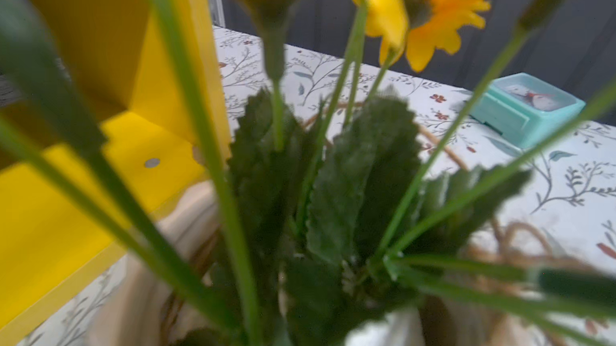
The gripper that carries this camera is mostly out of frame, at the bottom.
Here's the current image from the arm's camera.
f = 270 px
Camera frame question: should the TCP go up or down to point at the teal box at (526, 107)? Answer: up
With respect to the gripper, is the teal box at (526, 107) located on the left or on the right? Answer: right
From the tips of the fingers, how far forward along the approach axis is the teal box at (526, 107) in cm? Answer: 15.9
